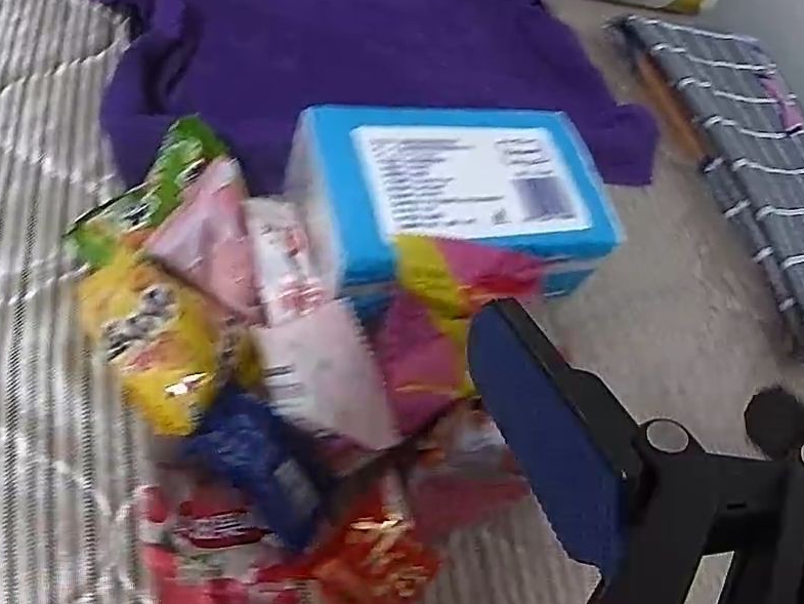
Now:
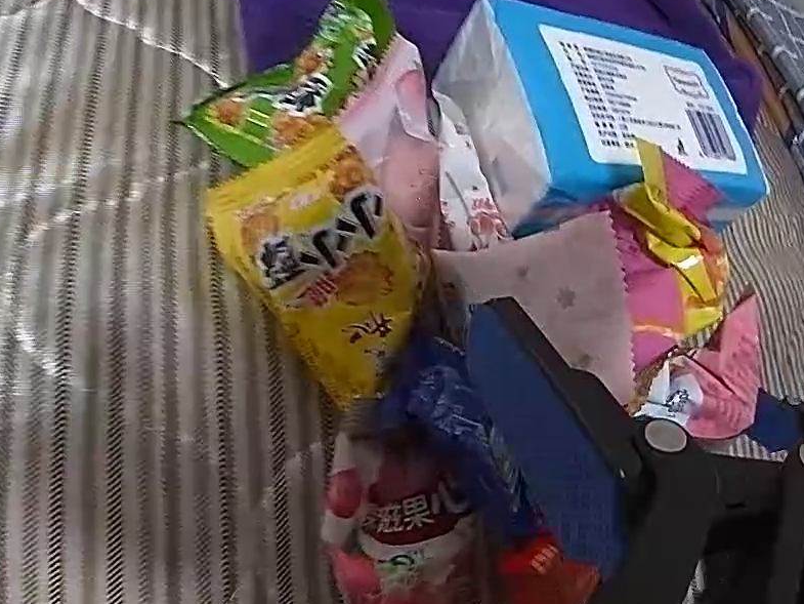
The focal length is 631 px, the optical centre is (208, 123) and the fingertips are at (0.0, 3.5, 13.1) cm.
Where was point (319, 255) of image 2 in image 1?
[136, 334]
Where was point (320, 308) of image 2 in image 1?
[147, 372]
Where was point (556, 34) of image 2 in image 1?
[372, 133]
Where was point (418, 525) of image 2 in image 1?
[229, 535]
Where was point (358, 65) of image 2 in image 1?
[180, 186]
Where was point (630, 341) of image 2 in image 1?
[386, 400]
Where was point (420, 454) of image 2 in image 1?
[226, 481]
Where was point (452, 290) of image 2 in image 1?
[256, 357]
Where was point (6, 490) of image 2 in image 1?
out of view
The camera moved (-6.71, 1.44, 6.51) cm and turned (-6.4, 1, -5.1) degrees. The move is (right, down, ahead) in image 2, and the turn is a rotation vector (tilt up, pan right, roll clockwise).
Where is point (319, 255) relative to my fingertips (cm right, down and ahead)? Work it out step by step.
Match in image 1: (136, 334)
Lens distortion: small
Without the rotation = (136, 334) rotated by (6.4, -1, 5.1) degrees = (112, 251)
Disparity in x = 112 − 319 = -207 px
Pixels from centre = 112 − 208 = -96 px
Depth = (focal length × move right − pixels from centre × move ahead) ÷ disparity = (631 × (-6.71) − (-96) × 6.51) ÷ (-207) = (-4234.01 − (-624.96)) ÷ (-207) = -3609.05 ÷ (-207) = 17.4 cm
Right of the camera ≈ 3.2 cm
Down from the camera ≈ 3.7 cm
Offset = (right, down, depth) − fingertips = (3.2, 3.7, 17.4) − (0.0, 3.5, 13.1) = (3.2, 0.2, 4.3) cm
Between the fingers? no
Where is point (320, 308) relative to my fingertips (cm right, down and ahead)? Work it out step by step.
Match in image 1: (147, 372)
Lens distortion: small
Without the rotation = (147, 372) rotated by (6.4, -1, 5.1) degrees = (120, 288)
Disparity in x = 120 − 320 = -200 px
Pixels from centre = 120 − 208 = -88 px
Depth = (focal length × move right − pixels from centre × move ahead) ÷ disparity = (631 × (-6.71) − (-88) × 6.51) ÷ (-200) = (-4234.01 − (-572.88)) ÷ (-200) = -3661.13 ÷ (-200) = 18.3 cm
Right of the camera ≈ 3.4 cm
Down from the camera ≈ 5.6 cm
Offset = (right, down, depth) − fingertips = (3.4, 5.6, 18.3) − (0.0, 3.5, 13.1) = (3.4, 2.1, 5.2) cm
Between the fingers? no
